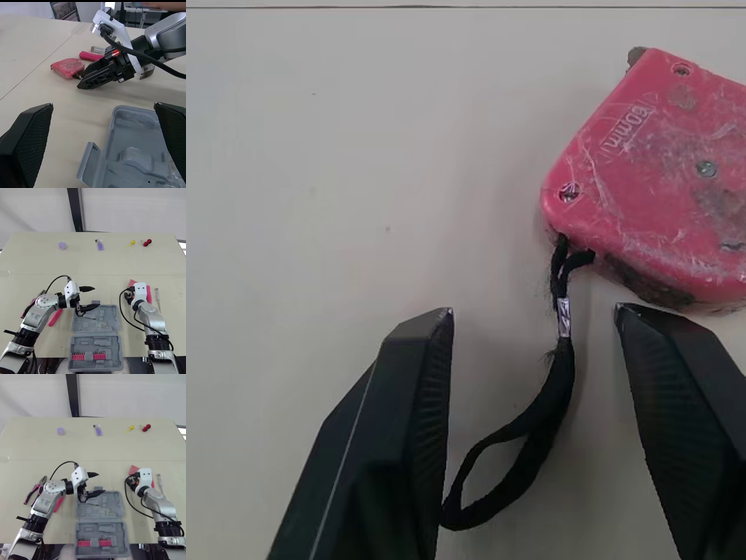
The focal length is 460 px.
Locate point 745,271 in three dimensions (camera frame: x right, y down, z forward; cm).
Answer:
(5.5, -0.2, 8.7)

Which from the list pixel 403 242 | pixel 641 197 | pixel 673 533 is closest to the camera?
pixel 673 533

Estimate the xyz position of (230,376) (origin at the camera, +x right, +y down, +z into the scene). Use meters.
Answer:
(-0.053, 0.022, 0.106)

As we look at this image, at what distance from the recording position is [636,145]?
0.103 meters

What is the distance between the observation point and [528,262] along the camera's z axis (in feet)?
0.362

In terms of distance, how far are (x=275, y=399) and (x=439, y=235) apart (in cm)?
5.3

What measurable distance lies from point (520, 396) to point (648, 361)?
1.06 inches

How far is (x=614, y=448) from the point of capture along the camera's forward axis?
0.090m

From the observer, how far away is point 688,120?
4.13 inches

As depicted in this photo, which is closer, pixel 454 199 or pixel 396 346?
pixel 396 346

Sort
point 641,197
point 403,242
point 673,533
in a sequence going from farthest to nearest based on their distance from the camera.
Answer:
point 403,242, point 641,197, point 673,533

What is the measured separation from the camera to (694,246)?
3.57 inches

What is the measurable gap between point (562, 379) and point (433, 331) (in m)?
0.029

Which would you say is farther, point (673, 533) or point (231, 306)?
point (231, 306)

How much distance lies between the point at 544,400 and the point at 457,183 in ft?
0.201

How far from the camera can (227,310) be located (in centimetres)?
11.4

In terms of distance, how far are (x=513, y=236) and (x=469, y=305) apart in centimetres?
2.1

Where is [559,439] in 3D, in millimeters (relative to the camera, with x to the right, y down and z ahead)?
(19, 32, 92)

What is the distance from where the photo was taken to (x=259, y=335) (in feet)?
0.361

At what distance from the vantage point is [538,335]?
0.101 meters

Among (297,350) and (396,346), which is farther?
(297,350)

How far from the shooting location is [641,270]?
0.305 ft
